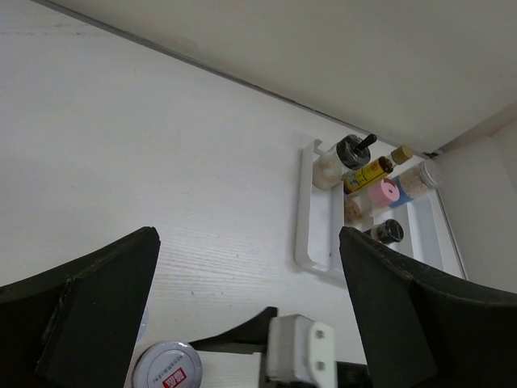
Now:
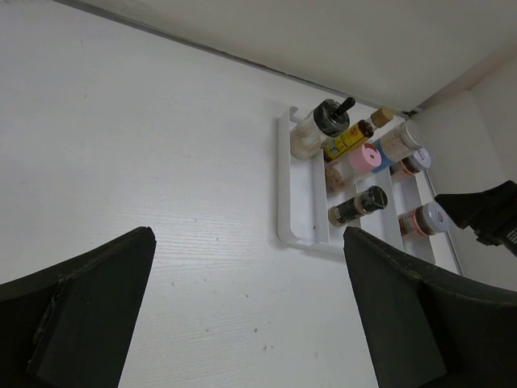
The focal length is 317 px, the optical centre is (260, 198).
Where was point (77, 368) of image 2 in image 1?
on the gripper
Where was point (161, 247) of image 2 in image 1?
[184, 257]
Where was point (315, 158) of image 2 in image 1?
[335, 188]
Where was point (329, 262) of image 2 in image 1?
[342, 290]
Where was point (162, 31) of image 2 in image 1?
[204, 65]
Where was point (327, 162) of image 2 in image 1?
[347, 193]
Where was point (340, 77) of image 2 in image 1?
[364, 115]
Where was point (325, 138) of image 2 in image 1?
[347, 171]
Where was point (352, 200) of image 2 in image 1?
[369, 231]
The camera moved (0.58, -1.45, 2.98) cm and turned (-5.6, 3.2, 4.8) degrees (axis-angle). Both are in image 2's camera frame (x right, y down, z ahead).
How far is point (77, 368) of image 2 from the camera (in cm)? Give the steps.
In image 1: it moves with the camera, so can't triangulate
Depth by eye ~ 8.6 cm
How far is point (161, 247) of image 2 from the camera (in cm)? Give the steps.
In image 1: (184, 257)
Lens distortion: small
With the camera's turn undone = (184, 257) rotated by (5.6, -3.2, -4.8) degrees = (170, 233)
Disparity in y = 233 - 247 = -14 px
Pixels from centre = 233 - 198 = 35 px
Depth = (focal length * move down - pixels from centre * move ahead) / disparity = (317 * (-1.45) - 35 * 2.98) / (-14) = (-459.65 - 104.3) / (-14) = -563.95 / (-14) = 40.3 cm
